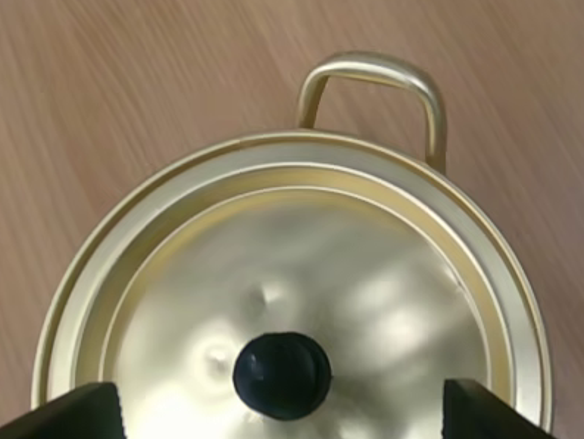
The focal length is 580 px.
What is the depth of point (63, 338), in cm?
20.1
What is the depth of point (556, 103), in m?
0.280
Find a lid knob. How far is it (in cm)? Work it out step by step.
Position in the image: (283, 376)
Endpoints: (282, 333), (282, 420)
Span in the image = 420 - 333 = 87 px
Actual span ≈ 2.5 cm
Depth = focal length · actual span / span in the image = 580 · 2.5 / 87 = 16.7 cm
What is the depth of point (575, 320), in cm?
25.6
